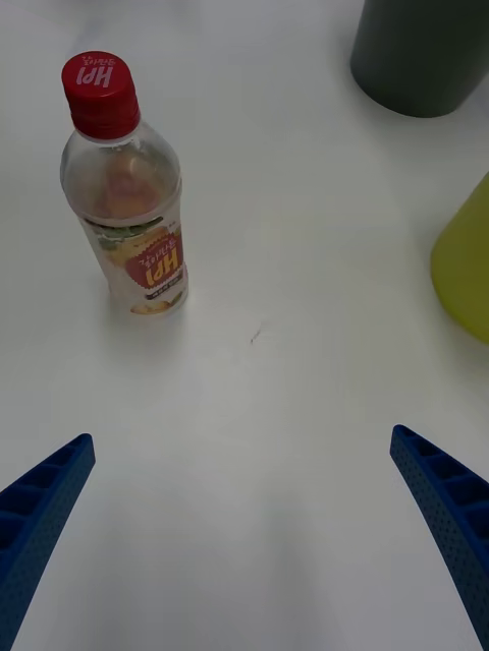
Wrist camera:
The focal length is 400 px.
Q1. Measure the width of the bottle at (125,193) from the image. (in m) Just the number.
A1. 0.064

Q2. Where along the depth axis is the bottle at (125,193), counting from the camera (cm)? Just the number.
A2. 20.7

